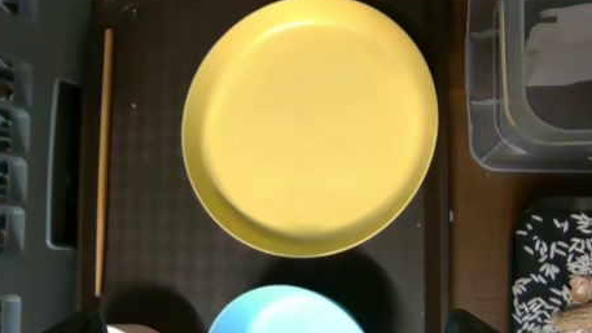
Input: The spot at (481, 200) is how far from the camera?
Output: Approximately 275 mm.
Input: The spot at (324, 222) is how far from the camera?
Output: Approximately 299 mm.
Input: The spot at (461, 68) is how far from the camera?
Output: Approximately 288 mm.
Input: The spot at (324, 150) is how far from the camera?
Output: Approximately 306 mm.
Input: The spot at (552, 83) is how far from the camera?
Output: Approximately 256 mm.
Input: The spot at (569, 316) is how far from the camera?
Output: Approximately 252 mm.
